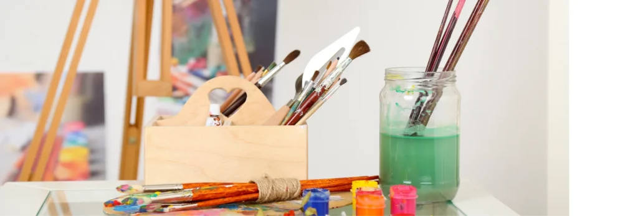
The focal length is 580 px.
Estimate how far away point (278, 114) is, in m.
0.891
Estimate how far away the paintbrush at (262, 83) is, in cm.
100.7
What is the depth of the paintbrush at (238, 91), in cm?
100.5
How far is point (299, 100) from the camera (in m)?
0.879
